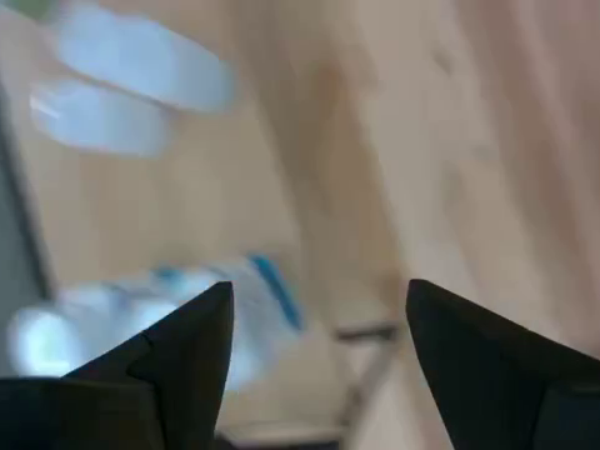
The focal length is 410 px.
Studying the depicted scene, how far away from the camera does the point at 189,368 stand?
7.0 cm

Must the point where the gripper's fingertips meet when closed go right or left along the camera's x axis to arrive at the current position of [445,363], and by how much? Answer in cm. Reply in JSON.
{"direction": "right", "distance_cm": 2.6}

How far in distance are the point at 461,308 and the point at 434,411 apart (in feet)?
0.983

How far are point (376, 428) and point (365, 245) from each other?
0.537ft

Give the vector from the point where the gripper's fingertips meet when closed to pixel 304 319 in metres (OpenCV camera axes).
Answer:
(-0.003, 0.031, 0.109)

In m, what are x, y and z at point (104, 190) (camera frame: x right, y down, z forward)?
(-0.130, -0.023, 0.264)

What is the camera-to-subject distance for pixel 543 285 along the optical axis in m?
0.307

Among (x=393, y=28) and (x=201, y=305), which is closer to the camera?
(x=201, y=305)

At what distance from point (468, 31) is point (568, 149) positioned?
0.375 ft

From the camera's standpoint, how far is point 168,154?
0.243 m

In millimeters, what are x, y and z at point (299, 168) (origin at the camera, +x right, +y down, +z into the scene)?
(-1, -52, 370)

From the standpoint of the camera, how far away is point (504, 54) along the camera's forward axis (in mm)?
307

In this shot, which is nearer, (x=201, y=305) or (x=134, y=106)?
(x=201, y=305)

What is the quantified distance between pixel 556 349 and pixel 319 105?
318 mm

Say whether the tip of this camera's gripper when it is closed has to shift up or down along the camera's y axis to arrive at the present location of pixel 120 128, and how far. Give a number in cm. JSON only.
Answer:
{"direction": "up", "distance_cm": 7.0}

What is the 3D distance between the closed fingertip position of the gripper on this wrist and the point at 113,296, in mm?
111

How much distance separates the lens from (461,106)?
1.047 feet

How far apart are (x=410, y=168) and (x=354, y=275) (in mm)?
103

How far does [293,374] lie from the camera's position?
22.2 centimetres

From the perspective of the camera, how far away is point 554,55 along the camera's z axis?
0.969 feet

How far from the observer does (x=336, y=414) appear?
0.703 feet

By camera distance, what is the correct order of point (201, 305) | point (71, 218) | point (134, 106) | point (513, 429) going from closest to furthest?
point (513, 429)
point (201, 305)
point (134, 106)
point (71, 218)

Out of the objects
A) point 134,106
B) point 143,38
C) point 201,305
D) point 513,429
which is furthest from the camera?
point 134,106

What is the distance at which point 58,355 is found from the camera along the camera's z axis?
6.86 inches

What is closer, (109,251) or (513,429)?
(513,429)

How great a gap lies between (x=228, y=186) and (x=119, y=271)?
3.94 inches

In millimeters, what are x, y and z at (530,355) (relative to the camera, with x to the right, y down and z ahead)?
(37, 21, 66)
